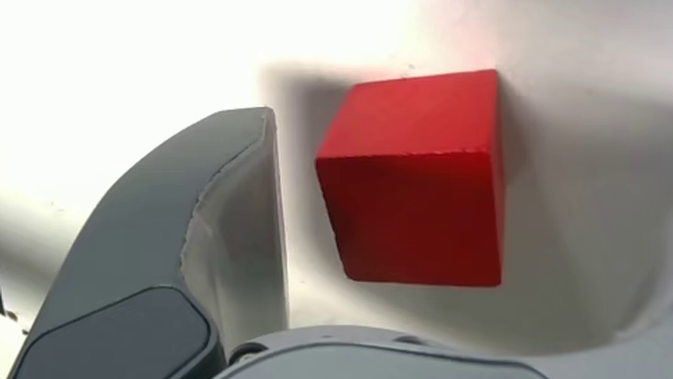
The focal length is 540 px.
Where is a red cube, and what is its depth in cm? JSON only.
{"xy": [410, 152], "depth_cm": 12.1}
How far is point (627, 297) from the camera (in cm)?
16.6
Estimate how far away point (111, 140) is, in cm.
21.0
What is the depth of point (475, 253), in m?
0.128
